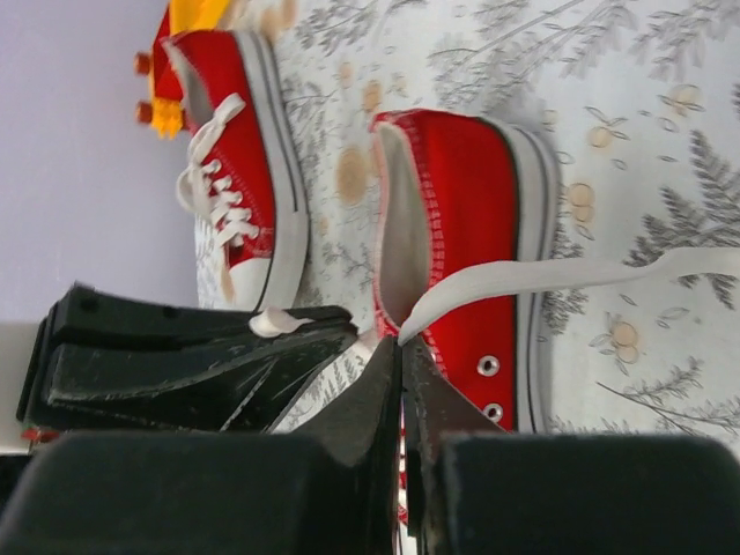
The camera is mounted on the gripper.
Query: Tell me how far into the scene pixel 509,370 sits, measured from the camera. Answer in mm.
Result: 202 millimeters
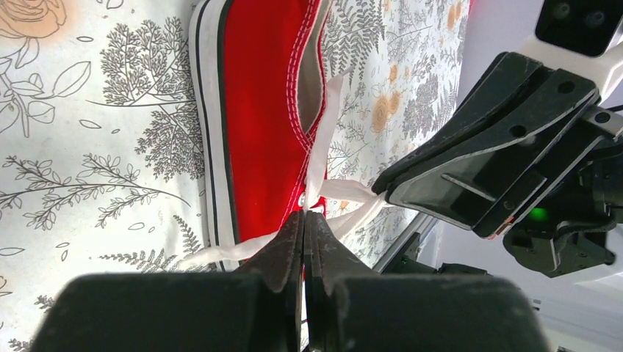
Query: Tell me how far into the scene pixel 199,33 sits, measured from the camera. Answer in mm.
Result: 165 millimeters
